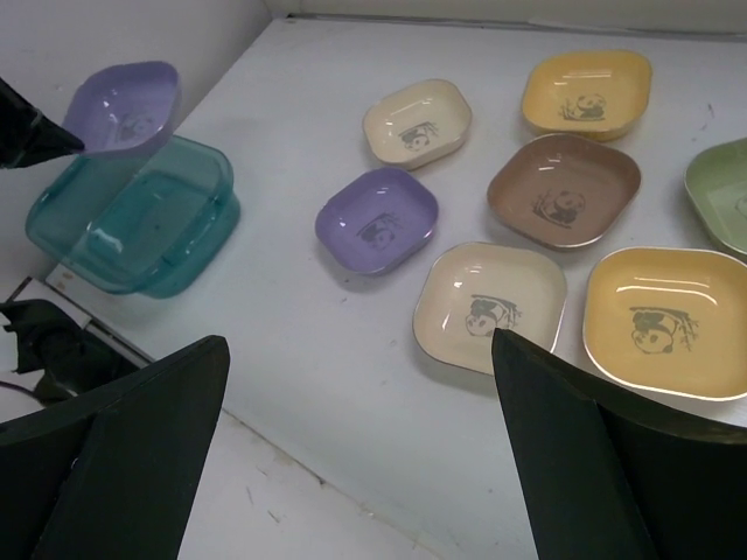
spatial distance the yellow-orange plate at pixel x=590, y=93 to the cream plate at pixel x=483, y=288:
12.2in.
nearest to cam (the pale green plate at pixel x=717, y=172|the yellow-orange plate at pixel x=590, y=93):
The pale green plate.
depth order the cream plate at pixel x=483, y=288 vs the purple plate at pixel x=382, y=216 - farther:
The purple plate.
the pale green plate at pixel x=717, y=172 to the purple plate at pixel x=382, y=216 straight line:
14.6in.
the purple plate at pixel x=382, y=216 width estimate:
5.5in.
